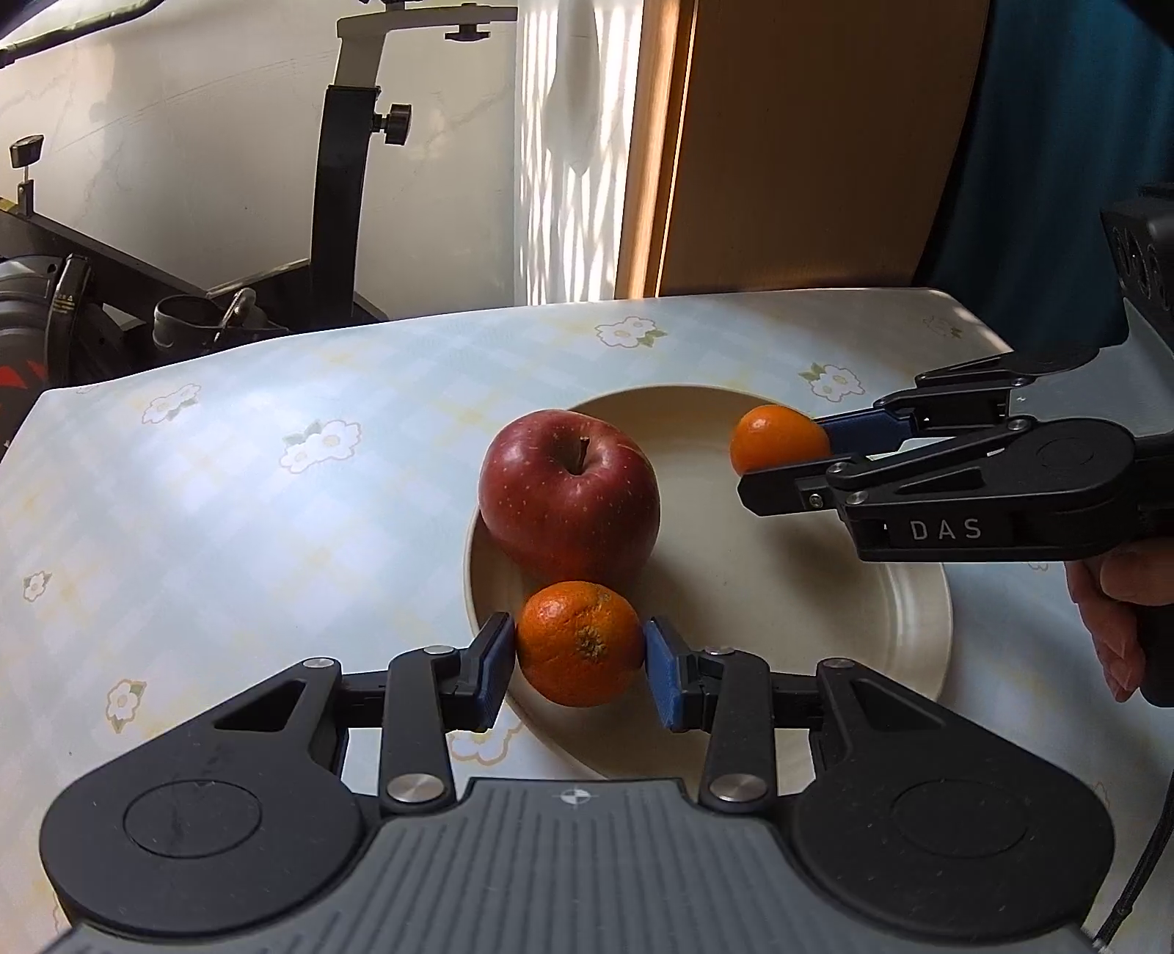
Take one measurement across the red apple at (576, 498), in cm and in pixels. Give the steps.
Real span ~ 6.0 cm
Endpoints: (478, 492), (659, 504)
Span in the image = sqrt((659 - 478)**2 + (504 - 492)**2) = 181 px
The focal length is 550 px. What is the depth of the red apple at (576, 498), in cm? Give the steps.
Distance = focal length * real span / span in the image = 550 * 6.0 / 181 = 18.2 cm
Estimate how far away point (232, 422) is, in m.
0.270
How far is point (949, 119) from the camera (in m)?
0.324
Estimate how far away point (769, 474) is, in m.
0.190
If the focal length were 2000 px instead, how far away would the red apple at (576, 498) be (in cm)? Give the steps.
Distance = focal length * real span / span in the image = 2000 * 6.0 / 181 = 66.3 cm
